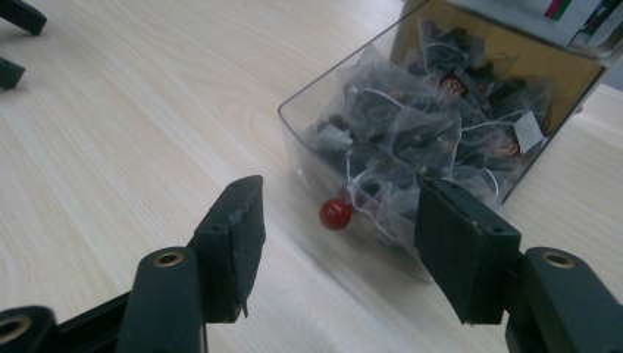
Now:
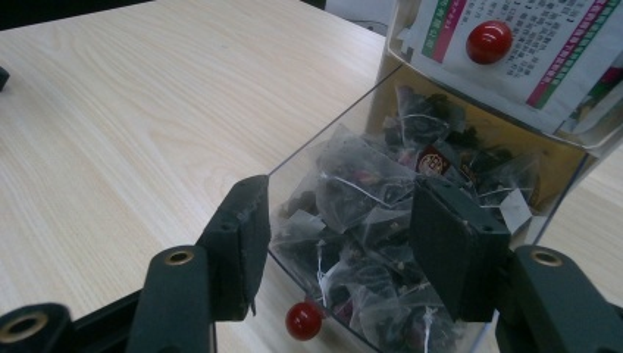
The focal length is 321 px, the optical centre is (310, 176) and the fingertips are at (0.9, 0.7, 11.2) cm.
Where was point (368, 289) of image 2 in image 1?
[395, 185]
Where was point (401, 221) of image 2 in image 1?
[423, 133]
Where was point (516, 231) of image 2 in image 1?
[527, 153]
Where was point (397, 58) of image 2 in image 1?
out of view
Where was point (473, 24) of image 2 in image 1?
out of view
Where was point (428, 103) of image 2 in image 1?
[448, 37]
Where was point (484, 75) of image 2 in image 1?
out of view
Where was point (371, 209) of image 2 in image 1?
[397, 118]
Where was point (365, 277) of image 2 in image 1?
[392, 177]
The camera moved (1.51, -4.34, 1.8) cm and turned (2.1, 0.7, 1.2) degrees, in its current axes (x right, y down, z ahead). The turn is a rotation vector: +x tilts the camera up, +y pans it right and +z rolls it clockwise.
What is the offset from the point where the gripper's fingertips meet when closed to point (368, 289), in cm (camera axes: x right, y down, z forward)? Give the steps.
Same point in image 1: (395, 185)
Lens distortion: small
With the camera's turn undone = (395, 185) rotated by (-2.1, -0.7, -1.2) degrees = (391, 195)
Shift in y = 195 - 289 = -94 px
Pixels from centre = 195 - 176 = 19 px
Depth = (focal length × move down - pixels from centre × move ahead) / shift = (321 × (-4.34) - 19 × 1.8) / (-94) = (-1393.14 - 34.2) / (-94) = -1427.34 / (-94) = 15.2 cm
Right of the camera = (x - centre x) × depth / focal length = (368 - 310) × 15.2 / 321 = 2.7 cm
Down from the camera = (y - centre y) × depth / focal length = (289 - 176) × 15.2 / 321 = 5.4 cm
Offset = (right, down, depth) - fingertips = (2.7, 5.4, 15.2) - (0.9, 0.7, 11.2) = (1.8, 4.7, 4.0) cm
Between the fingers? no
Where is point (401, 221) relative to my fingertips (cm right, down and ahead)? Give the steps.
Same point in image 1: (423, 133)
Lens distortion: small
With the camera's turn undone = (423, 133) rotated by (-2.1, -0.7, -1.2) degrees = (417, 143)
Shift in y = 143 - 221 = -78 px
Pixels from centre = 143 - 176 = -33 px
Depth = (focal length × move down - pixels from centre × move ahead) / shift = (321 × (-4.34) - (-33) × 1.8) / (-78) = (-1393.14 - (-59.4)) / (-78) = -1333.74 / (-78) = 17.1 cm
Right of the camera = (x - centre x) × depth / focal length = (401 - 310) × 17.1 / 321 = 4.8 cm
Down from the camera = (y - centre y) × depth / focal length = (221 - 176) × 17.1 / 321 = 2.4 cm
Offset = (right, down, depth) - fingertips = (4.8, 2.4, 17.1) - (0.9, 0.7, 11.2) = (3.9, 1.7, 5.9) cm
Between the fingers? no
